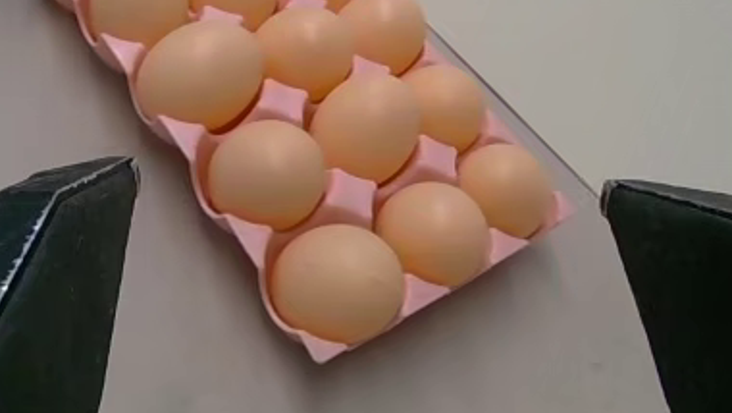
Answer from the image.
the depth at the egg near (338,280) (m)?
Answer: 0.24 m
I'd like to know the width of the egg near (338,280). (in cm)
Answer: 4 cm
